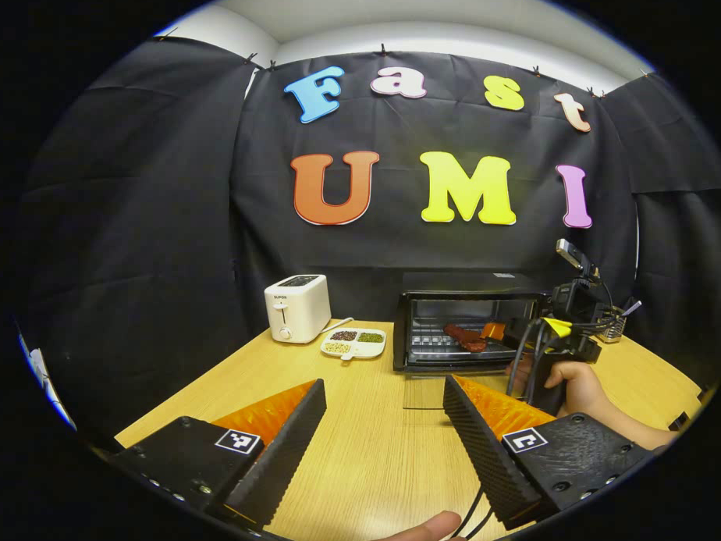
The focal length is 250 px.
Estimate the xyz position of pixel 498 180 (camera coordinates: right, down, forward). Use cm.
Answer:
(47.7, -36.7, 73.2)

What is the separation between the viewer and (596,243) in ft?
2.200

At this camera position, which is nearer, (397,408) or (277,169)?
(397,408)

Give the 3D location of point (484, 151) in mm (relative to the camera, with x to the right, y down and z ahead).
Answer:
(433, -495, 726)

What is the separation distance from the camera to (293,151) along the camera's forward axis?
0.819 m

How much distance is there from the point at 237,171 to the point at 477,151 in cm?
87.5

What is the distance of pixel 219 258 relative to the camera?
2.544ft

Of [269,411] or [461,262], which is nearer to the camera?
[269,411]

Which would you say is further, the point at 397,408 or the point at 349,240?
the point at 349,240

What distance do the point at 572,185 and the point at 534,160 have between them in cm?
19.7

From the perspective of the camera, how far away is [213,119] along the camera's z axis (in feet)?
1.994

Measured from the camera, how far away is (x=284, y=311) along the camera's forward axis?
1.960ft

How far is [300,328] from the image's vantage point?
23.88 inches

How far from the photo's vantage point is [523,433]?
2.24 inches

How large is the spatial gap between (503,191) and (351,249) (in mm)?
591

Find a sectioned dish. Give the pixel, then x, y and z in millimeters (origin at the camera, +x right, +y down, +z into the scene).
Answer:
(353, 343), at (-19, 205, 599)

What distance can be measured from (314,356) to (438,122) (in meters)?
0.955

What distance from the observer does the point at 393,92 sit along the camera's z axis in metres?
0.746
